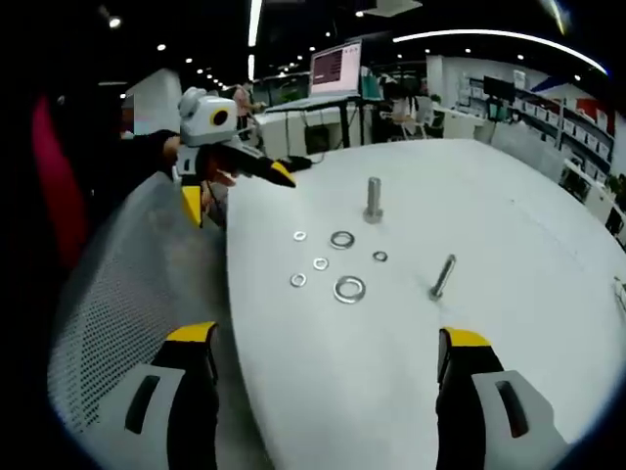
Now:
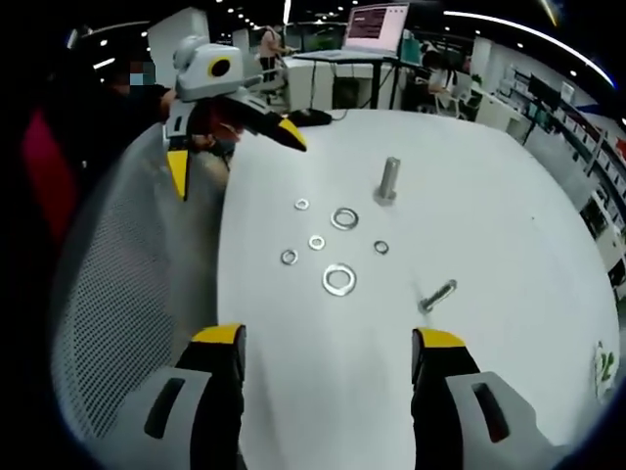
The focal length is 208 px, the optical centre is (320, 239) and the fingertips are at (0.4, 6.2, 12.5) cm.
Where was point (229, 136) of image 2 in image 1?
[225, 181]
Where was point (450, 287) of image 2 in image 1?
[451, 262]
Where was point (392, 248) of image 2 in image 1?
[390, 255]
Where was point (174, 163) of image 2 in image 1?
[189, 195]
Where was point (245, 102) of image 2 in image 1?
[239, 148]
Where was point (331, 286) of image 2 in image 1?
[342, 296]
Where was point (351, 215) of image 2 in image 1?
[347, 236]
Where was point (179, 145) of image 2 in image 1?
[190, 182]
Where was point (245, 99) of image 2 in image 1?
[240, 146]
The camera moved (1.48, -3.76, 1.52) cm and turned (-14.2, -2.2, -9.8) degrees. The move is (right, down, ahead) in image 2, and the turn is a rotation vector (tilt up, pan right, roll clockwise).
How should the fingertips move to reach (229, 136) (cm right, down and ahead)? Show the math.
Same point in image 1: (225, 181)
Lens distortion: too large to triangulate
Depth ≈ 23.5 cm
Right of the camera ≈ -12.3 cm
Down from the camera ≈ -13.8 cm
Offset = (right, down, depth) − fingertips = (-12.3, -13.8, 23.5) − (0.4, 6.2, 12.5) = (-12.7, -20.0, 11.0) cm
Between the fingers? no
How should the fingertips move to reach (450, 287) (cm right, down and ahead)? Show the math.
Same point in image 1: (451, 262)
Lens distortion: large, but it mostly cancels out here
With the camera's turn undone = (451, 262) rotated by (14.2, 2.2, 9.8) degrees = (459, 233)
Parallax in y = 233 − 287 = -54 px
Pixels from centre = 233 − 239 = -6 px
Depth = (focal length × move down − pixels from centre × move ahead) / parallax = (208 × (-3.76) − (-6) × 1.52) / (-54) = (-782.08 − (-9.12)) / (-54) = -772.96 / (-54) = 14.3 cm
Right of the camera ≈ 10.6 cm
Down from the camera ≈ 3.9 cm
Offset = (right, down, depth) − fingertips = (10.6, 3.9, 14.3) − (0.4, 6.2, 12.5) = (10.2, -2.3, 1.8) cm
Between the fingers? no
